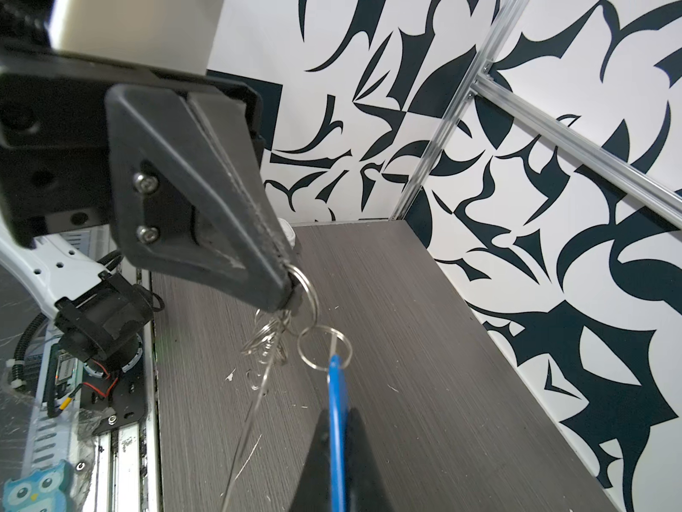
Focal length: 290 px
Operator: Work out how far the point at (123, 91) is from the point at (13, 91).
A) 0.5 inches
B) 0.9 inches
Robot: B) 0.9 inches
Operator: Work out how far the point at (538, 35) is from the point at (677, 357).
A) 24.6 inches
B) 41.8 inches
Robot: A) 24.6 inches
Operator: Work out how far the point at (644, 177) is from the point at (497, 294).
A) 13.7 inches
B) 9.7 inches
Robot: A) 13.7 inches
Operator: How far away from the viewer does the point at (123, 91) sit?
A) 0.8 inches
B) 1.7 inches
C) 3.5 inches
Robot: C) 3.5 inches
Operator: Check whether the point at (497, 294) lies at a greater depth than the point at (644, 177).
A) No
B) Yes
Robot: B) Yes
Operator: How much deeper does the point at (361, 105) sit in the image than the point at (13, 91)?
A) 23.5 inches
B) 38.2 inches
Robot: A) 23.5 inches
